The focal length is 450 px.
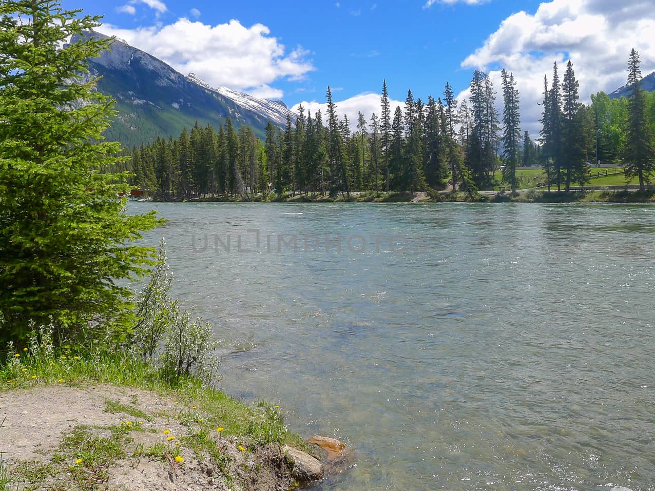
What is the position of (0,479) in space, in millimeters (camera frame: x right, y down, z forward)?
(-2831, 2032, 3788)

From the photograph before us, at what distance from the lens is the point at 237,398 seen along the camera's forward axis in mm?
8266

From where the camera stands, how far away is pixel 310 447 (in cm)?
659

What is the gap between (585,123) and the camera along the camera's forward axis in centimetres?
7385

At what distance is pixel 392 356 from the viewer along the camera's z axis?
10216 mm

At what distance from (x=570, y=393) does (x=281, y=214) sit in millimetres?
49030

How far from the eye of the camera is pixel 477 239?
92.8 feet

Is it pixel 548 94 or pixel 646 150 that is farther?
pixel 548 94

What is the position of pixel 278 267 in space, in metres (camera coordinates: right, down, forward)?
(-2.29, 1.03, 20.77)

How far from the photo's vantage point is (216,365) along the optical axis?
8461 mm

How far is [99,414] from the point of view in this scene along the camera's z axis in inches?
224

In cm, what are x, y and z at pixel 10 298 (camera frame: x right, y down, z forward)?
(-561, 94, 771)

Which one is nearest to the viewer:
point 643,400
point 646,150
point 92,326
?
point 643,400

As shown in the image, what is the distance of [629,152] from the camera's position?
2411 inches

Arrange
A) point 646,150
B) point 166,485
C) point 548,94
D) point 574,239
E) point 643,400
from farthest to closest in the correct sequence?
point 548,94, point 646,150, point 574,239, point 643,400, point 166,485

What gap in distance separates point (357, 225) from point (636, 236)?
1971cm

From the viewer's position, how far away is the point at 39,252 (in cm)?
815

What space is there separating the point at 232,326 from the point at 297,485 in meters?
7.16

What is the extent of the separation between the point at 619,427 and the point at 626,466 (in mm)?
1112

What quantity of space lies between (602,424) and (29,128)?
1107cm

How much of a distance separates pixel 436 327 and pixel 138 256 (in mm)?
7667

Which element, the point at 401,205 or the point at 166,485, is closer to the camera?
the point at 166,485

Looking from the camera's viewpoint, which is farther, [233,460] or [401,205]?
[401,205]
